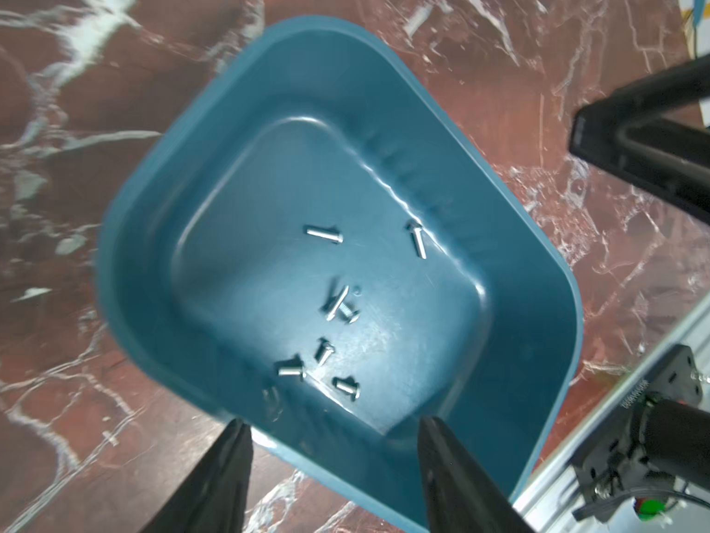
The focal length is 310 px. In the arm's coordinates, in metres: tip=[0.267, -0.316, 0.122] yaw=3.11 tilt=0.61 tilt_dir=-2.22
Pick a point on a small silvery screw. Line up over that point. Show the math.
Small silvery screw: at (349, 387)
Going straight down, the gripper lands at: (273, 346)
Offset right in the picture ≈ 0.049 m
Offset up in the picture ≈ -0.028 m
Picture right, in the arm's axes = (cos(yaw), sin(yaw)) = (cos(3.11), sin(3.11)) = (-1.000, 0.032)
Picture up, in the arm's axes = (-sin(yaw), cos(yaw)) = (-0.032, -1.000)
Move = offset right × picture right + offset up × picture up = 0.049 × (-1.000, 0.032) + (-0.028) × (-0.032, -1.000) = (-0.048, 0.030) m
Target = tip + move = (0.267, -0.316) + (-0.048, 0.030) = (0.219, -0.286) m
Length of the move = √((-0.048)² + 0.030²) = 0.057 m
Lined up before the move (within 0.02 m)? 0.057 ≥ 0.02, so no
